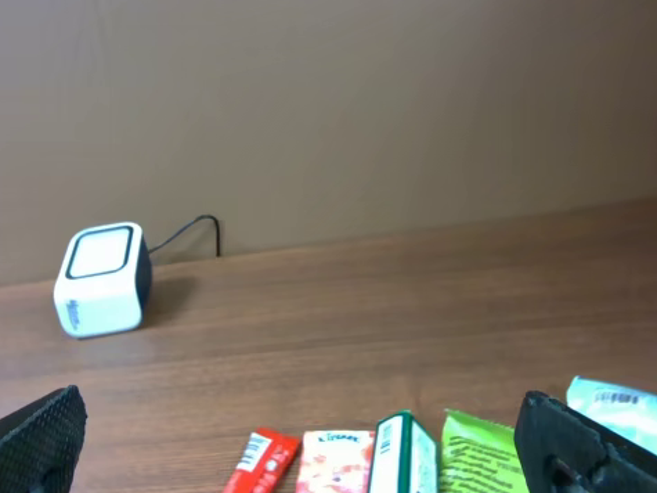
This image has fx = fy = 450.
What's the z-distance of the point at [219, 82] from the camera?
~550 millimeters
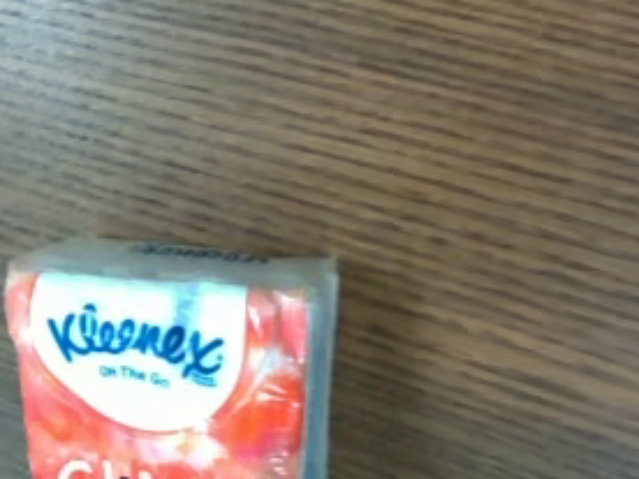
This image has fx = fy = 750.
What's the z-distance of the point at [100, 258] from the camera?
~127 millimeters
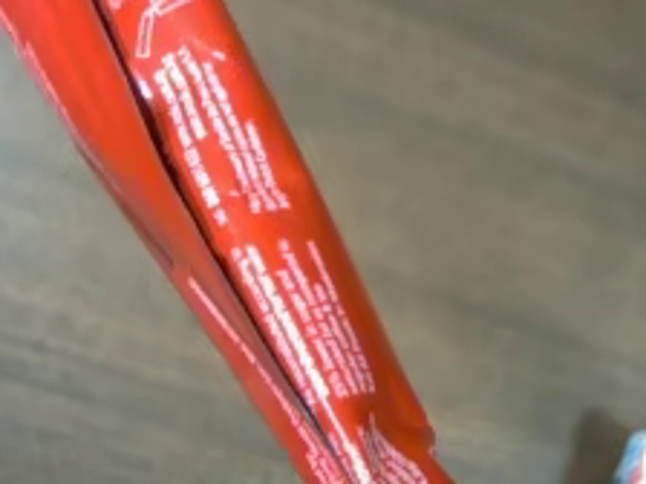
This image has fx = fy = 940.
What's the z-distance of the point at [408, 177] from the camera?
~348 millimeters
